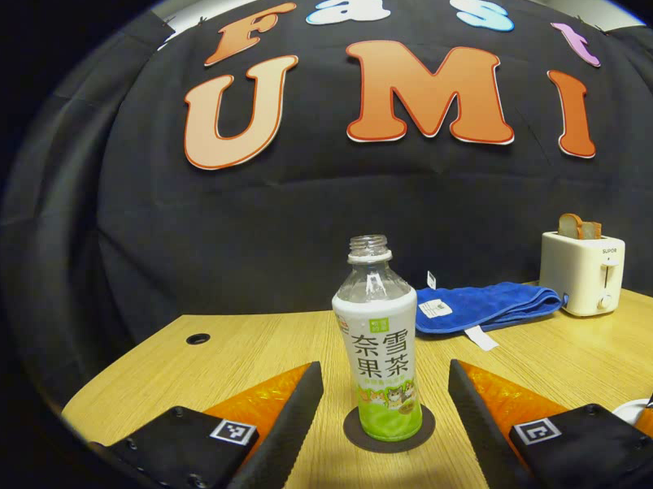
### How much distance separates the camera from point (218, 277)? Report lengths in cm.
roughly 54.6 cm

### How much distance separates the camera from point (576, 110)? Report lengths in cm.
roughly 32.5 cm

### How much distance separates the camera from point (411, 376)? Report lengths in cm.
roughly 15.4 cm

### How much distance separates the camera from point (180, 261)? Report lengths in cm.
roughly 54.8 cm

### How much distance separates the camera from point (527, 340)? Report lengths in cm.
roughly 27.5 cm

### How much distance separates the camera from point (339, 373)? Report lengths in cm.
roughly 30.5 cm

